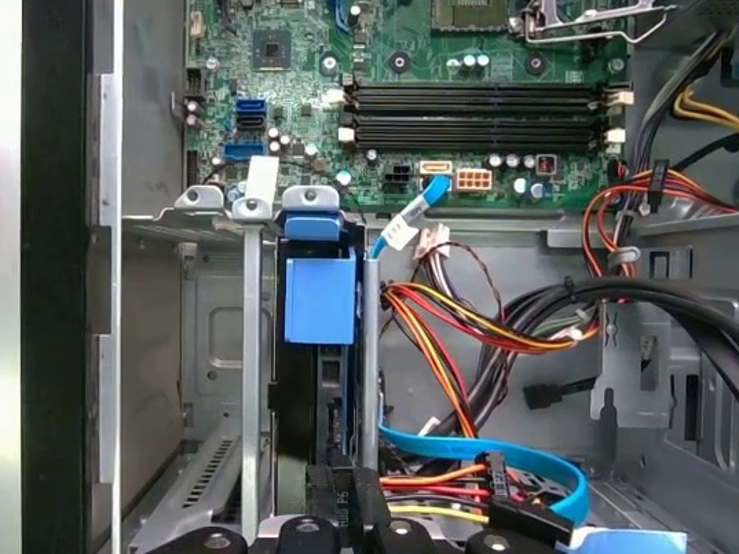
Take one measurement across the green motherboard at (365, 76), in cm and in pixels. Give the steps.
Actual span ~ 24.0 cm
Edge pixels: (187, 76), (625, 76)
Span in pixels = 625 - 187 = 438 px
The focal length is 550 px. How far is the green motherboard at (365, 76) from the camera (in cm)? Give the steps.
Distance from the camera = focal length * actual span / span in pixels = 550 * 24.0 / 438 = 30.1 cm
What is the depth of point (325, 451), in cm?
17.2
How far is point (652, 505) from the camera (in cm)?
26.7
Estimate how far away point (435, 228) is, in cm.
30.4
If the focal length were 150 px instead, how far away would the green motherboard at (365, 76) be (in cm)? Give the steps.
Distance from the camera = focal length * actual span / span in pixels = 150 * 24.0 / 438 = 8.2 cm
